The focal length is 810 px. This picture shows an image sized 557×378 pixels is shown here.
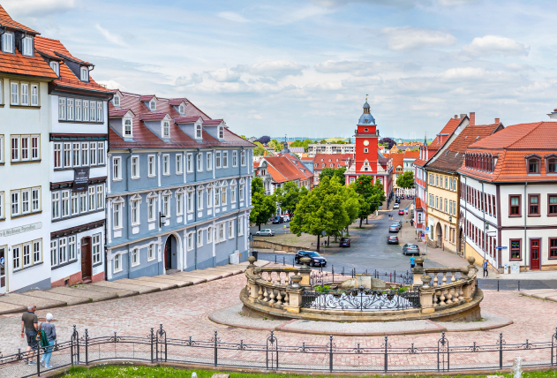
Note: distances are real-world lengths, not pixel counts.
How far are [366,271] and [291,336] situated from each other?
41.5 meters

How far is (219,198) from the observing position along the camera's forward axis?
68478mm

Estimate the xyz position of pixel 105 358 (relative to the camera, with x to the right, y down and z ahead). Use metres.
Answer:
(-5.00, 4.91, 23.60)

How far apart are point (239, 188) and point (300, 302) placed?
43.1 m

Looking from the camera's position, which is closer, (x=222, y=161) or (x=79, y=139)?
(x=79, y=139)

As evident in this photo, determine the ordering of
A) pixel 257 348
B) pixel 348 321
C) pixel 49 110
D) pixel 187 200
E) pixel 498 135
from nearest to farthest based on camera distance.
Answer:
pixel 257 348 → pixel 348 321 → pixel 49 110 → pixel 187 200 → pixel 498 135

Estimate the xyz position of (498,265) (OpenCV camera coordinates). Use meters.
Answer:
(17.25, 5.98, 62.10)

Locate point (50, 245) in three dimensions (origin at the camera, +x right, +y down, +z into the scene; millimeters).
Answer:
(-12151, 3047, 44249)

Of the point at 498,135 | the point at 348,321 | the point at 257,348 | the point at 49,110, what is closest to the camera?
the point at 257,348

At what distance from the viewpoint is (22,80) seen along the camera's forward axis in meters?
41.1

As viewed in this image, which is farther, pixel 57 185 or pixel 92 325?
pixel 57 185

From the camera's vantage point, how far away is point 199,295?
4278cm

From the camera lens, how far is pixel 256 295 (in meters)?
32.4

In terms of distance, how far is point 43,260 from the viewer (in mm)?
43622

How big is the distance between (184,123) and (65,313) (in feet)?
99.5

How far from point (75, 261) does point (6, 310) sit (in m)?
15.1

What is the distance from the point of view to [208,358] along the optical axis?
24.0 metres

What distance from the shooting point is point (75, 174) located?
46.3m

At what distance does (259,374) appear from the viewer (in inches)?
871

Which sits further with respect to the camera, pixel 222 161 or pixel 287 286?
pixel 222 161

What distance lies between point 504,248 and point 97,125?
104 ft

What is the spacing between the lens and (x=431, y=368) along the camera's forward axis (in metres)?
22.3

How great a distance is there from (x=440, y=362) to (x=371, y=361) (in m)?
2.02
